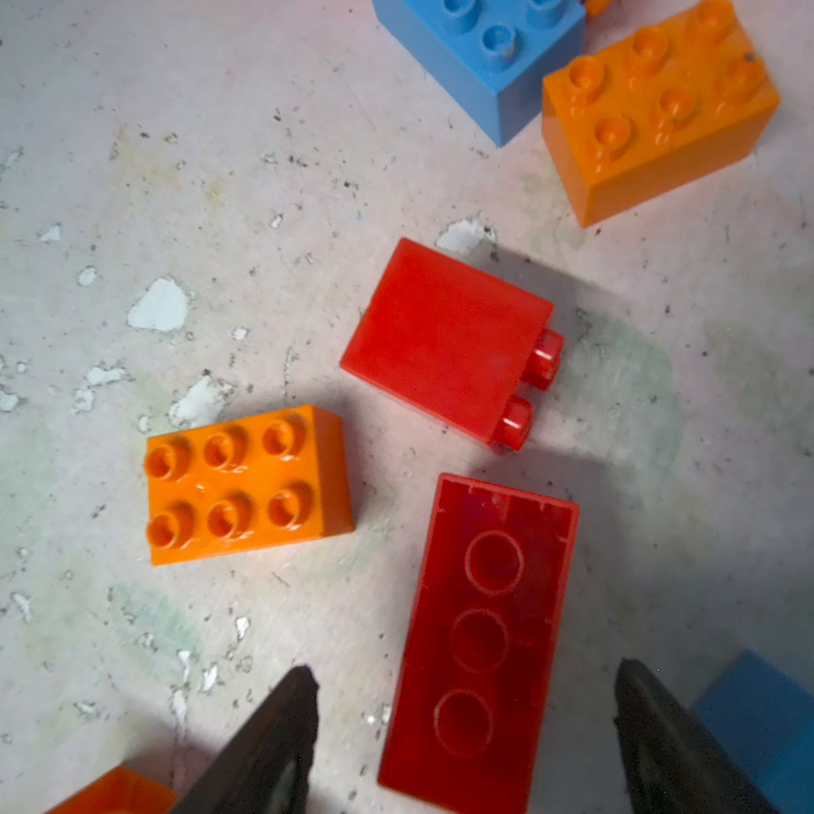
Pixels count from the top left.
Q1. The orange six-stud brick at 246,481 - right of the hand or not?
A1. No

Q2. Is the pointing axis of your fingers within 0.03 meters of the square red brick at 446,346?
A2. No

Q3. Tell me the horizontal and vertical moves to align the end effector with the upside-down long red brick at 481,620. Report lengths in meters. Answer in a sentence.
A3. Move the gripper 0.006 meters right and 0.004 meters up.

Q4. Would the gripper still be short of the orange six-stud brick at 246,481 after advancing 0.08 meters in the direction it points?
A4. No

Q5. What is the distance between the camera and the square red brick at 446,346 (meters)? Tell me briefly.
A5. Around 0.100 meters.

Q6. In gripper-forward terms, how far away is the upside-down long red brick at 481,620 from the tips (meters)? Tell me briefly.
A6. Still 0.011 meters.

